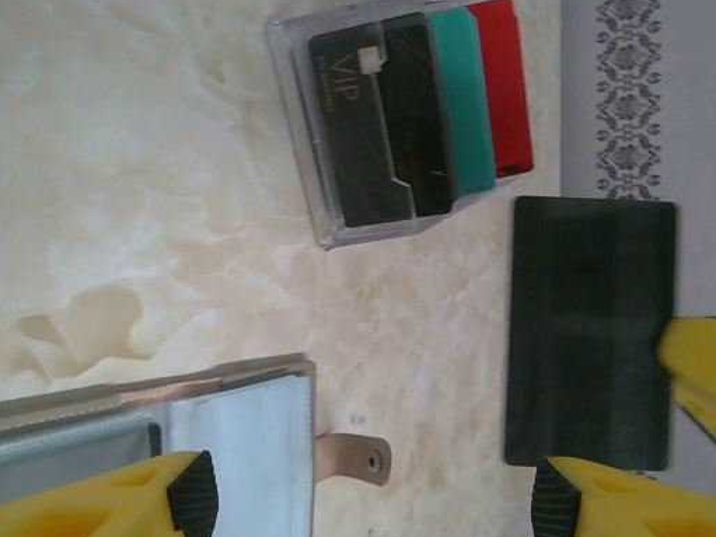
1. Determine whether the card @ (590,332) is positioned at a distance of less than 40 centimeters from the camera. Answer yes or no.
yes
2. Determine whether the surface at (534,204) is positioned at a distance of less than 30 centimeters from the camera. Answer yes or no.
yes
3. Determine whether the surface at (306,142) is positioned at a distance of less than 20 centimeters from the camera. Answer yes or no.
no
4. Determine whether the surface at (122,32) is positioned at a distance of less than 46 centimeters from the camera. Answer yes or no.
yes
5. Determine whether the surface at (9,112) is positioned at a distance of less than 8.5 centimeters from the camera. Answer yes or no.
no
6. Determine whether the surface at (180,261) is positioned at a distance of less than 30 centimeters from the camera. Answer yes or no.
yes
